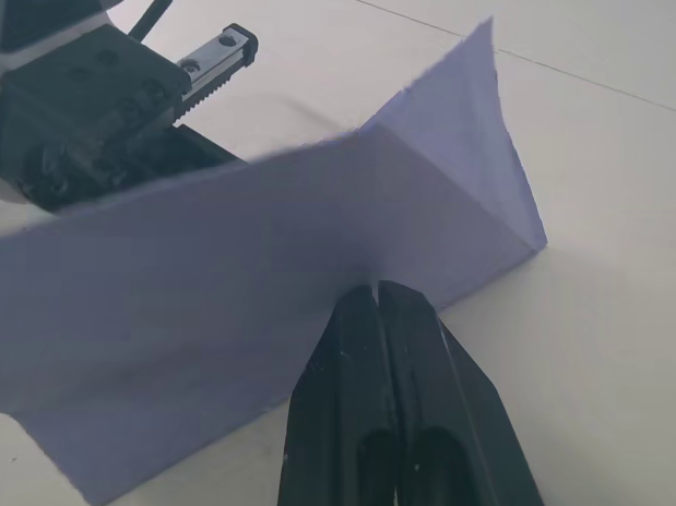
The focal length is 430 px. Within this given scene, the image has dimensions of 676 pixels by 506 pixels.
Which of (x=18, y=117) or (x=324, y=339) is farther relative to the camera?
(x=18, y=117)

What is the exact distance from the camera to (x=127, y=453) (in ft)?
0.341

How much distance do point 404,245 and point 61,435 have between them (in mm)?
86

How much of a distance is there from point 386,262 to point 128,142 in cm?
7.8

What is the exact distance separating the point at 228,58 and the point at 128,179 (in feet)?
0.192

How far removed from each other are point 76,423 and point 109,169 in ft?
0.208

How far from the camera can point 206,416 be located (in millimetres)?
109

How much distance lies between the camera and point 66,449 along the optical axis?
0.095 m

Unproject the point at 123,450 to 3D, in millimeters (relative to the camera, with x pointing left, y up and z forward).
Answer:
(52, -48, 103)

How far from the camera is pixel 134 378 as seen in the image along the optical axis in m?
0.092

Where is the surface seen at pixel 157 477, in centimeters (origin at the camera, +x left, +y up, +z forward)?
(4.8, -6.0, 11.3)

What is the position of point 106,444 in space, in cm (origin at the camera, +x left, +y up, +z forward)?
(5.4, -4.5, 10.0)

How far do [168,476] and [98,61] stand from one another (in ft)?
0.369

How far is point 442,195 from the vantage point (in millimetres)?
93

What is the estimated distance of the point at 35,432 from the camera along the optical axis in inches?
3.61

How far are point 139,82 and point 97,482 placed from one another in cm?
10.4

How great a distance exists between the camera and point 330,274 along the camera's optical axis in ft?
0.287

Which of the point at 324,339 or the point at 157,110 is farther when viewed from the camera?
the point at 157,110

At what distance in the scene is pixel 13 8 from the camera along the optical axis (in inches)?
4.12

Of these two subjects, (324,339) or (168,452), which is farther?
(168,452)

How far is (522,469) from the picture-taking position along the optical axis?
0.056m
